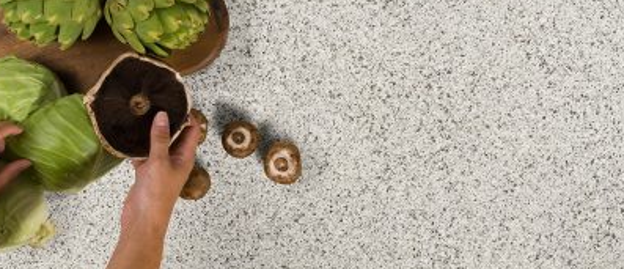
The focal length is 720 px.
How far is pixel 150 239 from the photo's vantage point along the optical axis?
735 mm

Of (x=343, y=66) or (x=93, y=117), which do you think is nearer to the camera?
(x=93, y=117)

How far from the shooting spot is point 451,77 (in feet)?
3.13

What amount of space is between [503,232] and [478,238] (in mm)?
35

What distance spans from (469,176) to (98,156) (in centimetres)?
48

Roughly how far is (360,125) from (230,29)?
0.22 meters

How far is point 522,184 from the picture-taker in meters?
0.96

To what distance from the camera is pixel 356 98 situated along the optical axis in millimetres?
963

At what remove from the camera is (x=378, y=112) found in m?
0.96

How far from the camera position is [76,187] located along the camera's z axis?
32.6 inches

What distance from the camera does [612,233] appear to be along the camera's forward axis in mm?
962

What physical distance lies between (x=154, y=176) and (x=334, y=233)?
0.33 metres

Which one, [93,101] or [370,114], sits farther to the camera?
[370,114]

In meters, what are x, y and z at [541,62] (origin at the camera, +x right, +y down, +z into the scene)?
(0.30, -0.10, 0.95)

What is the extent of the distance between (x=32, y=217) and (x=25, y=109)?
0.45ft

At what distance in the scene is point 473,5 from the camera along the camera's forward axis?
0.94 m

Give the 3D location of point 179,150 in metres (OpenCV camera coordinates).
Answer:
(-0.14, 0.02, 0.76)

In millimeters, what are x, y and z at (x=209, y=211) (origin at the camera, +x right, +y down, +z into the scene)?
(-139, 105, 995)

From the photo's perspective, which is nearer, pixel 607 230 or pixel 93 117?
pixel 93 117

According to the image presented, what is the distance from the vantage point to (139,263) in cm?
72

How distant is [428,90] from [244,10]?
27cm
